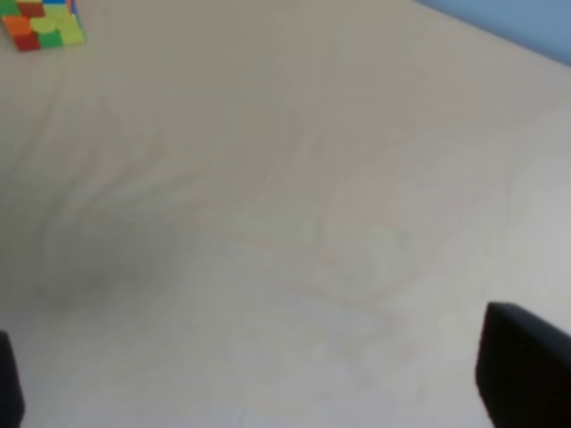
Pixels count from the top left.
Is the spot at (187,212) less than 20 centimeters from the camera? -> No.
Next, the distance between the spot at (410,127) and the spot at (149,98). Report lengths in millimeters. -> 231 millimeters.
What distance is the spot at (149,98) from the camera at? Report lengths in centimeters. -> 46.5 centimeters.
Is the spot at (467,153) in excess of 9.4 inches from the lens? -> Yes.
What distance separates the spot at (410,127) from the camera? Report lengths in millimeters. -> 498 millimeters.
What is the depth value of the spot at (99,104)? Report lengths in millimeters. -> 455 millimeters.
